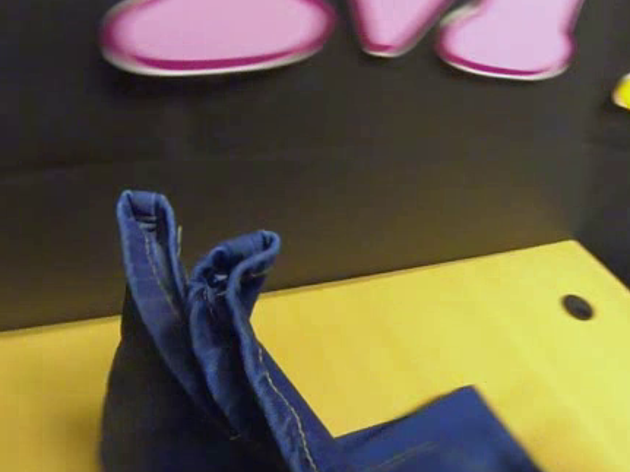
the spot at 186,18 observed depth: 218 mm.
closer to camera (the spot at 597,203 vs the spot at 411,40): The spot at 411,40.
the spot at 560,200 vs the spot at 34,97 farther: The spot at 560,200.
